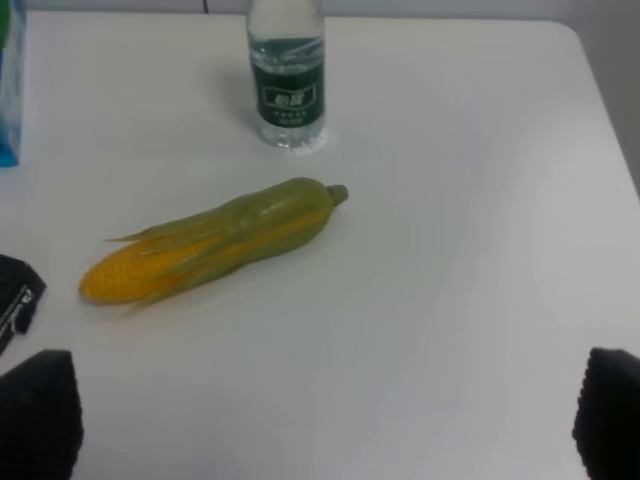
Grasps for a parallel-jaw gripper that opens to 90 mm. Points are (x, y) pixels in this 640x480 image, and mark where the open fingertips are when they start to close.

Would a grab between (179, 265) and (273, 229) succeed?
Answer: No

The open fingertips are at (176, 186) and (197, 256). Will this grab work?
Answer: No

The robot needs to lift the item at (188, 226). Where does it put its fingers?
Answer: [[161, 220], [206, 307]]

